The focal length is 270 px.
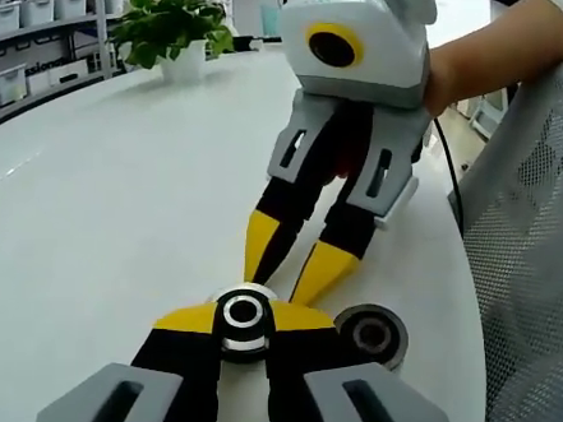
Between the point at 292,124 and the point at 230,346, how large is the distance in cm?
13.2

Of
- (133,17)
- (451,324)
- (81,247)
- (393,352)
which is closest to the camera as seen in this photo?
(393,352)

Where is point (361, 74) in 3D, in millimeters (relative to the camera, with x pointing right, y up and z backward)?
(41, 66, -117)

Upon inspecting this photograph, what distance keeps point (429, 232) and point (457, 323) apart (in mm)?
89

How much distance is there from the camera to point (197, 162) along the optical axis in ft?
0.95

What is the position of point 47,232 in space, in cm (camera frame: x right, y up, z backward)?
(-20.8, -2.7, -17.7)

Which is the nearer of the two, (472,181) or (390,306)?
(390,306)

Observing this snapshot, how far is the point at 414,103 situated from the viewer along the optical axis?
0.400 feet

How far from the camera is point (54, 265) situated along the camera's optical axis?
0.15 m

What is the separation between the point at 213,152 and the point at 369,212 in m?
0.23

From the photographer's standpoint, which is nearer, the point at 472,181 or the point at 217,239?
the point at 217,239

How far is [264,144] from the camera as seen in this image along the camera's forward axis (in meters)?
0.33

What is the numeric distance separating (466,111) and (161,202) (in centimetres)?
475.9

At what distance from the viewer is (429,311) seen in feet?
0.48

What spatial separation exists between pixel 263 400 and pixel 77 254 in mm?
170

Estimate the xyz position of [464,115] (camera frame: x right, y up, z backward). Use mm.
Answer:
(3070, 1448, -3517)

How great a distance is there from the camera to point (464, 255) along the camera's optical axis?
0.598 ft

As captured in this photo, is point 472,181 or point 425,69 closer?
point 425,69

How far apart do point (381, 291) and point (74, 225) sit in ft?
0.82

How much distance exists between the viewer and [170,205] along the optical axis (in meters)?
0.22

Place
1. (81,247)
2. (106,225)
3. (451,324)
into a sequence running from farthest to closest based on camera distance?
(106,225), (81,247), (451,324)

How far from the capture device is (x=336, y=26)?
0.10 m

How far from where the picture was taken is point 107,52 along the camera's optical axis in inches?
68.48
